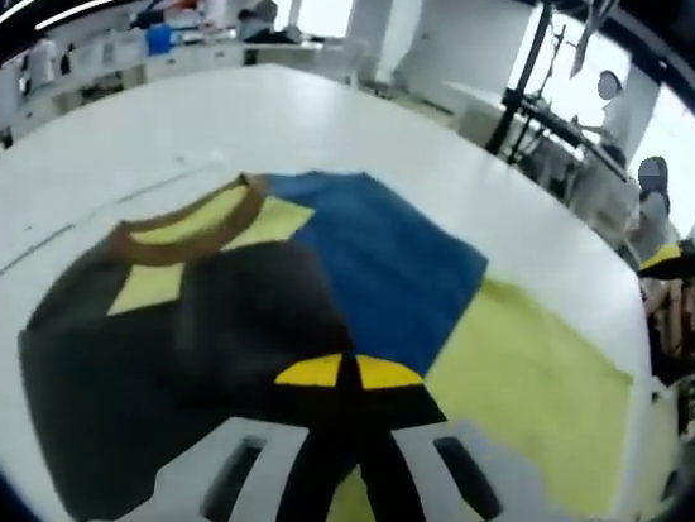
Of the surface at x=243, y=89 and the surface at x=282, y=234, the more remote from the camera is the surface at x=243, y=89.
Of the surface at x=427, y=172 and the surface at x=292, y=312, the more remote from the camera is the surface at x=427, y=172.
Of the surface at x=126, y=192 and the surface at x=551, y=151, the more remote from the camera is the surface at x=551, y=151.
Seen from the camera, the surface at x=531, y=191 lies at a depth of 363mm.
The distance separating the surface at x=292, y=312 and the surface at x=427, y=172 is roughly 248mm.
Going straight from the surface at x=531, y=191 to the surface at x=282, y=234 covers 408mm.
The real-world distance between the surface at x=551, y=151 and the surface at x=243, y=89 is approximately 1975mm.
